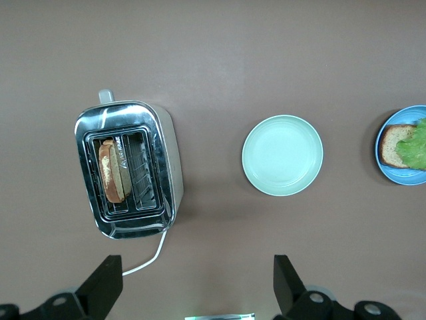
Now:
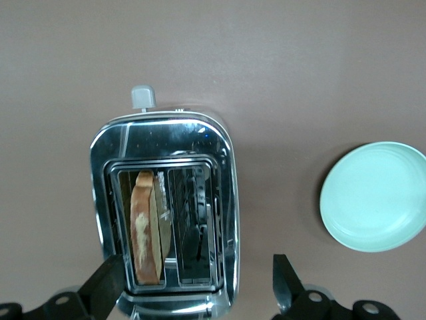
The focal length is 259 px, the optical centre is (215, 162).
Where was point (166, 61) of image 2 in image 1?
[125, 75]
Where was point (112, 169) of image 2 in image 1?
[89, 137]
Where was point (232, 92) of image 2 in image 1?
[172, 92]
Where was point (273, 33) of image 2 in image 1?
[194, 50]
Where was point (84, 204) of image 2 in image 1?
[76, 182]
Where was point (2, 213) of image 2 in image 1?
[17, 195]
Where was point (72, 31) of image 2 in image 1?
[60, 61]
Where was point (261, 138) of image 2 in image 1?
[197, 122]
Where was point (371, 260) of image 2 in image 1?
[290, 205]
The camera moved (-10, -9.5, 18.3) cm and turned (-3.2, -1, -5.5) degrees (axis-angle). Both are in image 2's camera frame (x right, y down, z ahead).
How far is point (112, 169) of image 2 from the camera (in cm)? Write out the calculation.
Same point in image 1: (89, 137)
Lens distortion: small
With the camera's turn undone = (89, 137) rotated by (3.2, 1, 5.5) degrees = (97, 111)
Parallax in y = 111 − 169 = -58 px
Pixels from centre = 111 − 162 = -51 px
Depth = (focal length × move down − pixels from centre × move ahead) ÷ parallax = (259 × (-9.5) − (-51) × 18.3) ÷ (-58) = (-2460.5 − (-933.3)) ÷ (-58) = -1527.2 ÷ (-58) = 26.3 cm
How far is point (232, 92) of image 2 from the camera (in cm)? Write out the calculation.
Same point in image 1: (172, 92)
Lens distortion: small
With the camera's turn undone = (172, 92) rotated by (3.2, 1, 5.5) degrees = (184, 73)
Parallax in x = 184 − 232 = -48 px
Pixels from centre = 184 − 215 = -31 px
Depth = (focal length × move right − pixels from centre × move ahead) ÷ parallax = (259 × (-10) − (-31) × 18.3) ÷ (-48) = (-2590 − (-567.3)) ÷ (-48) = -2022.7 ÷ (-48) = 42.1 cm
